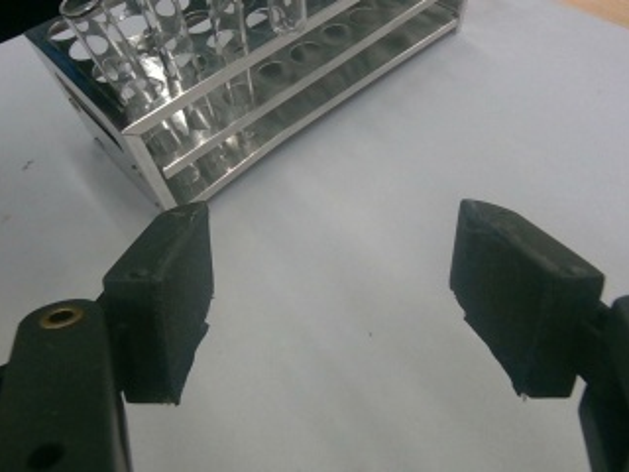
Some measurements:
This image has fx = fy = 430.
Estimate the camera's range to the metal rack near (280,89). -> Approximately 21.9 centimeters
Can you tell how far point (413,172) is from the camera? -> Approximately 23.9 centimeters
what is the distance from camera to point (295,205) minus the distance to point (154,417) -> Approximately 5.6 centimeters
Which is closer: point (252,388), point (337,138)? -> Point (252,388)
